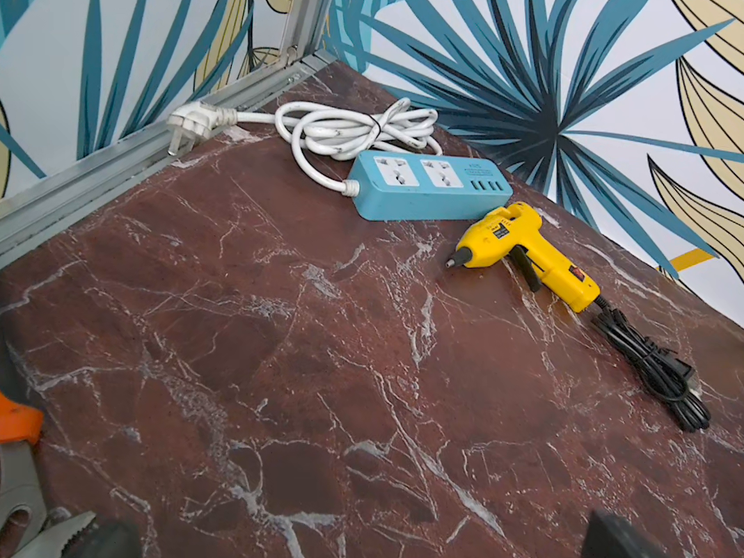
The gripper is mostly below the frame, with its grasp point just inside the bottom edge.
1. How far to the left or right of where the gripper is pointing is the yellow glue gun located at (525, 254)?
A) right 14.8 cm
B) left 14.8 cm
A
2. Can you tell how far the yellow glue gun located at (525, 254) is from the camera?
A) 71.9 cm
B) 41.8 cm
B
3. How far is the blue power strip located at (424, 184) in front of your fingers, counting only the direction they point?
A) 17.6 cm
B) 32.9 cm
C) 5.0 cm
D) 9.4 cm
B
4. How far to the left or right of where the gripper is pointing is the blue power strip located at (424, 184)?
A) left 5.6 cm
B) right 5.6 cm
B
